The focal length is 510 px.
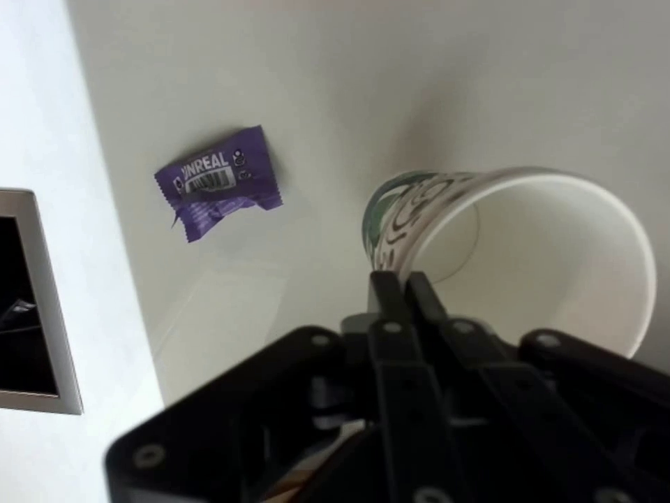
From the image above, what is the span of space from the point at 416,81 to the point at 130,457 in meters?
0.25

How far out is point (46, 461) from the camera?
0.43 m

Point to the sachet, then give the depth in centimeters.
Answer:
(219, 181), 29.7 centimeters

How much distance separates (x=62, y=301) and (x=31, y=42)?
17.3cm

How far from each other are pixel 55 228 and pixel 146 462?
300mm

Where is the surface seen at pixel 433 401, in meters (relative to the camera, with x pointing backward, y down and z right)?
(-0.094, 0.027, 0.018)

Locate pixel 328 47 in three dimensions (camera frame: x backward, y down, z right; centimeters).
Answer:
(-27.6, -11.0, -0.4)

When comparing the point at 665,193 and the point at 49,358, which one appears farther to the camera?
the point at 49,358

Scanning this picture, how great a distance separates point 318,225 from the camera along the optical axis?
0.32 meters

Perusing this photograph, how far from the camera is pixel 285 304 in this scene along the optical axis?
1.132 ft

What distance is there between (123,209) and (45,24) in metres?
0.11

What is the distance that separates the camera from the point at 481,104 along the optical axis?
0.932ft

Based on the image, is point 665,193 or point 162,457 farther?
point 665,193

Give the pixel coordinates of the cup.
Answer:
(540, 256)

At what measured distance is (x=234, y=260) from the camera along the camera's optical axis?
33.3 cm

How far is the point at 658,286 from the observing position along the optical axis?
322mm

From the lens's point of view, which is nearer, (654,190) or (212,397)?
(212,397)

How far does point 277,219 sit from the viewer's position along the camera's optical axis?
31.9 centimetres

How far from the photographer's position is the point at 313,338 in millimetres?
119
